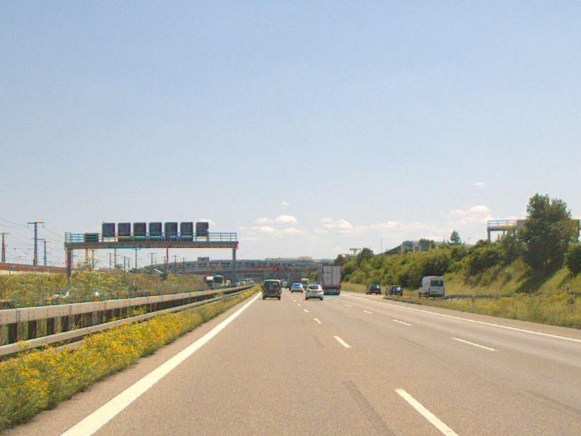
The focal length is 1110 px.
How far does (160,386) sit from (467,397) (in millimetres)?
4571

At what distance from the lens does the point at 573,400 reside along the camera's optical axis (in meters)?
15.2

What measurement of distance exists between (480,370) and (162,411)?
28.7 ft

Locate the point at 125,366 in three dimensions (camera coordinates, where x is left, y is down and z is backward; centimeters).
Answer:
(296, 254, -1988)

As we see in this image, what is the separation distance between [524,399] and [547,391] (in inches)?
48.2

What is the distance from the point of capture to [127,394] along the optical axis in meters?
15.2

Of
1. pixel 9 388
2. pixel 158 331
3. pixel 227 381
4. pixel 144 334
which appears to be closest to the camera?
pixel 9 388

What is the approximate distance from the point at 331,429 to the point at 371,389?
472cm

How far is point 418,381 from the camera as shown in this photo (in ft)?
58.8

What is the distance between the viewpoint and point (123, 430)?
11.5 metres

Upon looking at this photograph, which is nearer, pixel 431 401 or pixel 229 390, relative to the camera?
pixel 431 401

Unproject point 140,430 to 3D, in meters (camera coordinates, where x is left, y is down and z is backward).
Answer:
(1.57, 2.12, -11.60)

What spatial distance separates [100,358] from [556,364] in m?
9.79

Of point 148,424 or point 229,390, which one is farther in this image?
point 229,390

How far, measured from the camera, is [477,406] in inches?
562

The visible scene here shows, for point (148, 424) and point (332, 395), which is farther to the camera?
point (332, 395)

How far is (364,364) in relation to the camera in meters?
21.4

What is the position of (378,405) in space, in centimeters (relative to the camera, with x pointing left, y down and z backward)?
(-113, 229, -1418)

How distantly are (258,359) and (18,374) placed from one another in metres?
10.4

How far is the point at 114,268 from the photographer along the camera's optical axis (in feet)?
118

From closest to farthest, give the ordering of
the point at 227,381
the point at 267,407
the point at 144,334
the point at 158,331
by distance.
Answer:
the point at 267,407 < the point at 227,381 < the point at 144,334 < the point at 158,331

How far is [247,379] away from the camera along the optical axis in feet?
59.1

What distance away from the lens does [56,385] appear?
44.8ft
